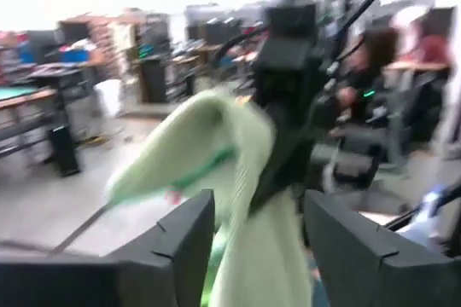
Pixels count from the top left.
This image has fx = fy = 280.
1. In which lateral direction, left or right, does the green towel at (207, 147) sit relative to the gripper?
left
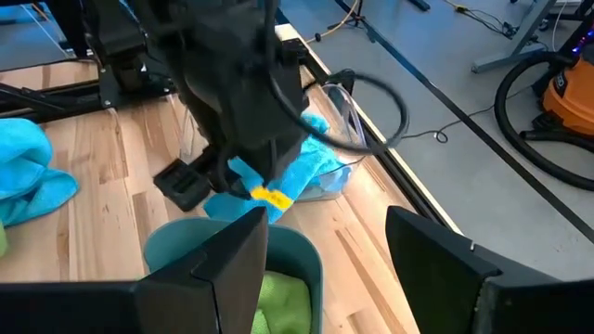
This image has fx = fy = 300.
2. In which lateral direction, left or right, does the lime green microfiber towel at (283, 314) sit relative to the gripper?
left
